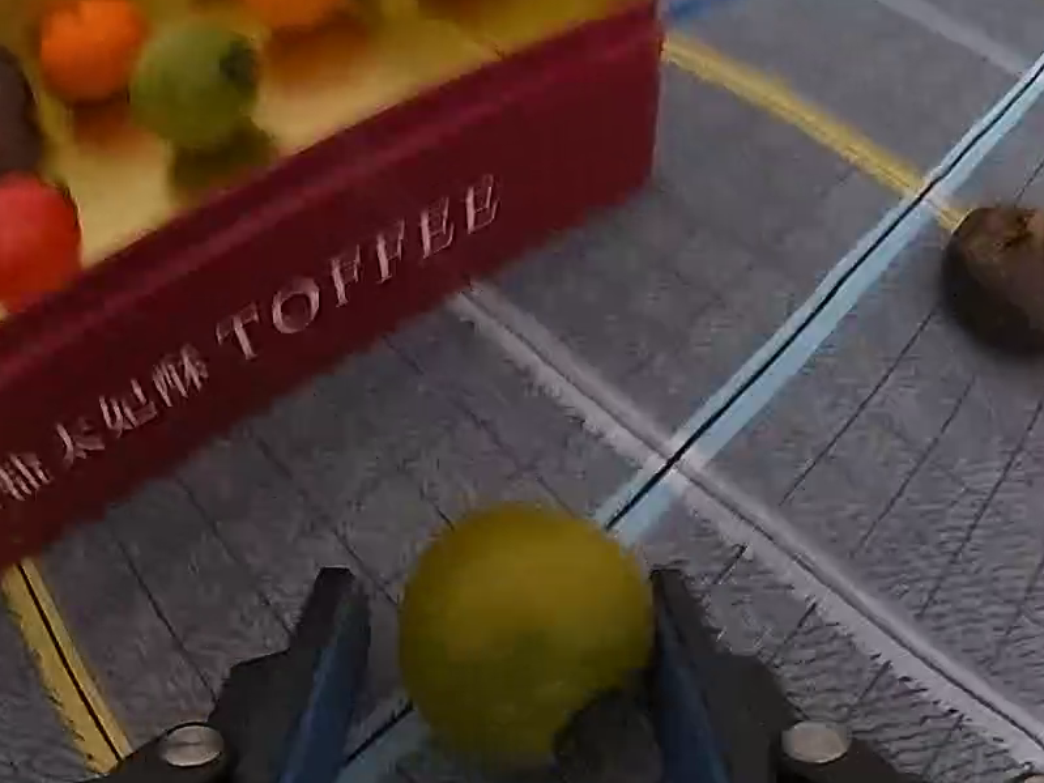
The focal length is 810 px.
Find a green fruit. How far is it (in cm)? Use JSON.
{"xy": [527, 615], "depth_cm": 9.6}
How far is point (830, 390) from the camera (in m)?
0.151
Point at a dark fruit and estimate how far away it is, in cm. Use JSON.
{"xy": [1021, 272], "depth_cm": 14.2}
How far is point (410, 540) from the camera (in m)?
0.137
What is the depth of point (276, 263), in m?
0.132
